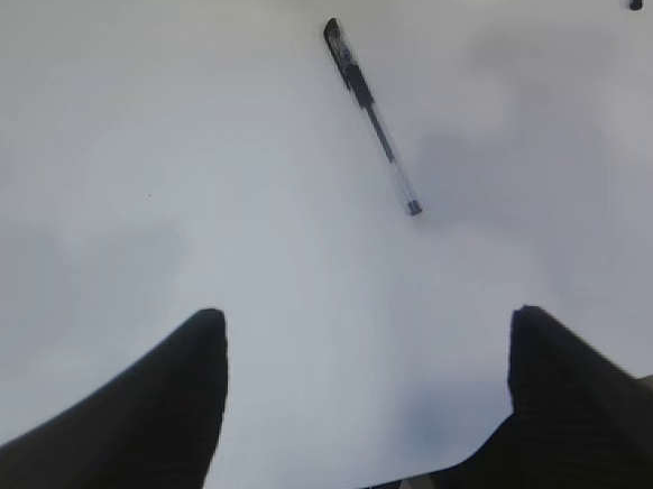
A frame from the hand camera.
**how far r the fingers from the pen located at [350, 71]**
290 mm

